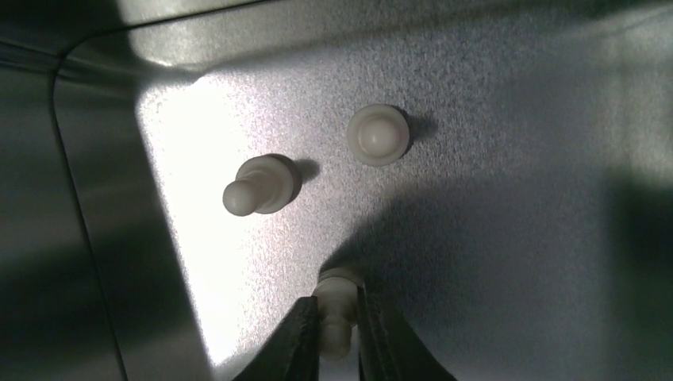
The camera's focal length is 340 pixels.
Estimate depth: point <244, 304>. Use centimetres. Just the number. -> 10.5
Estimate depth: point <228, 195>. Use centimetres. Just the number. -> 7.4
Estimate depth: point <558, 228>. Use centimetres. Just the number. -> 9.3
